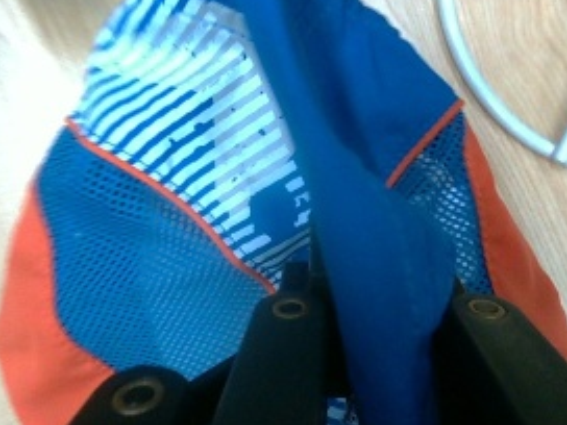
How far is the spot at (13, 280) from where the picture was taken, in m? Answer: 0.143 m, roughly.
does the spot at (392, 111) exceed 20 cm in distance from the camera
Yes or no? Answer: no
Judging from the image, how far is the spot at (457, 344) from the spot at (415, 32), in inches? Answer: About 5.0 in.
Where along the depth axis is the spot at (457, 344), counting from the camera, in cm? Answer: That's 6.8 cm.
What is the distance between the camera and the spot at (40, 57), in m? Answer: It's about 0.156 m away.
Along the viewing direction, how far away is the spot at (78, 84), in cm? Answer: 15.6 cm or so.
